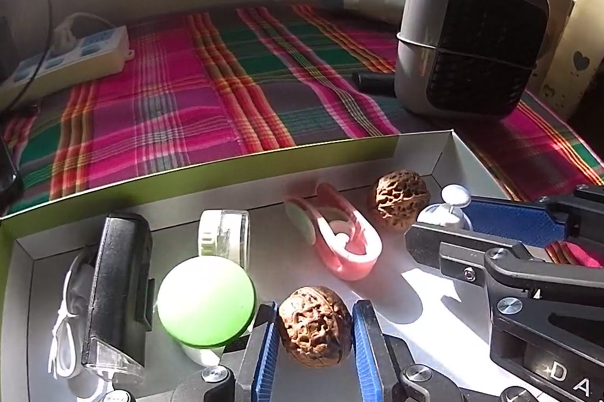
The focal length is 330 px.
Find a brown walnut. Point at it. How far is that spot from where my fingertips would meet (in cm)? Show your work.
Where the fingertips would meet: at (314, 312), depth ≈ 13.1 cm
Brown walnut: at (313, 333), depth ≈ 10.6 cm
Forward = object depth - fingertip depth = 10.6 - 13.1 = -2.5 cm
Right of the fingertips ≈ 0.0 cm
Down from the fingertips ≈ 0.1 cm
Straight-line distance = sqrt(forward^2 + right^2 + down^2) = sqrt((-2.5)^2 + 0.0^2 + 0.1^2) = 2.5 cm
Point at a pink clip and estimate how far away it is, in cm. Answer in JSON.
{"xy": [342, 231], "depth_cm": 14.3}
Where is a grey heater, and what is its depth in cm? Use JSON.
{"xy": [467, 34], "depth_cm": 17.5}
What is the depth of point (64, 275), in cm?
12.7
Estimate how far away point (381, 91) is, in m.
0.250
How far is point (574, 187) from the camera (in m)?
0.221
